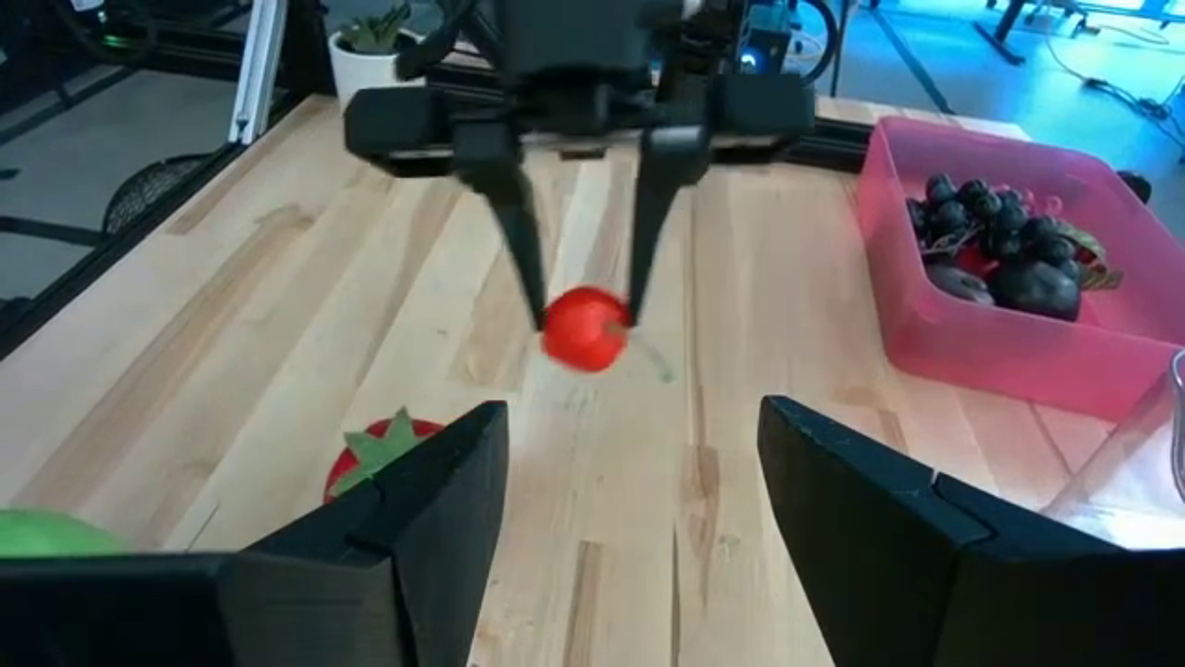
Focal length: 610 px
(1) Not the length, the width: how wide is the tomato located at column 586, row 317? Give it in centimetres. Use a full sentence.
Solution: The estimated width of the tomato located at column 586, row 317 is 3.5 centimetres.
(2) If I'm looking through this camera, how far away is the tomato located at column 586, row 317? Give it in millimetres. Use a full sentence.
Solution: Seen from the camera, the tomato located at column 586, row 317 lies at a depth of 252 millimetres.
